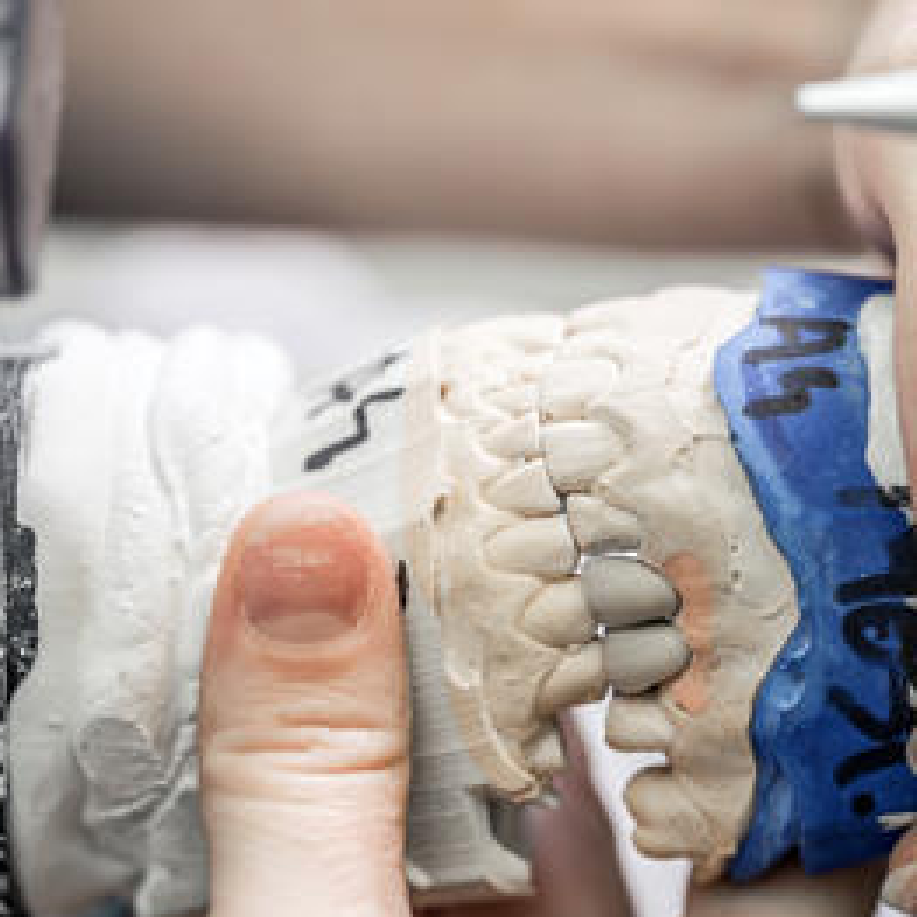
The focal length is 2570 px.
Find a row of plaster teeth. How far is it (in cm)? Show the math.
Position in the image: (617, 558)
Opposite edges: (575, 313), (673, 852)
Apparent span = √((673 − 575)² + (852 − 313)²) = 548 px
Actual span ≈ 5.6 cm
Distance = focal length × actual span / apparent span = 2570 × 5.6 / 548 = 26.3 cm
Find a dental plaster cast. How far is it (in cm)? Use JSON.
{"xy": [505, 579], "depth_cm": 26.4}
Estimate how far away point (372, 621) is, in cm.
25.7
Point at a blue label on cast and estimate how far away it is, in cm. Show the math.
Position in the image: (834, 579)
Opposite edges: (806, 278), (848, 859)
Apparent span = √((848 − 806)² + (859 − 278)²) = 583 px
Actual span ≈ 5.8 cm
Distance = focal length × actual span / apparent span = 2570 × 5.8 / 583 = 25.6 cm
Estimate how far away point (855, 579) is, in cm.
25.5
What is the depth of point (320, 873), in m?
0.254
